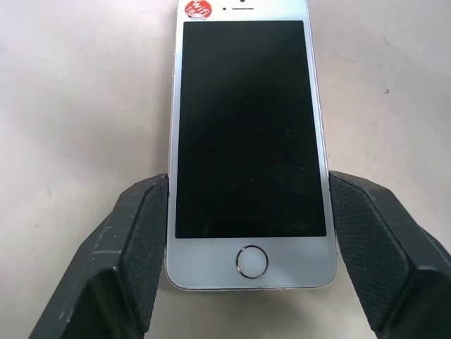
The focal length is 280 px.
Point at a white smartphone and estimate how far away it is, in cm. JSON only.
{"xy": [251, 222], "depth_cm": 9.4}
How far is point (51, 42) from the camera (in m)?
0.127
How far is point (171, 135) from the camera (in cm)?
10.4
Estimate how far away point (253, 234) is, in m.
0.093
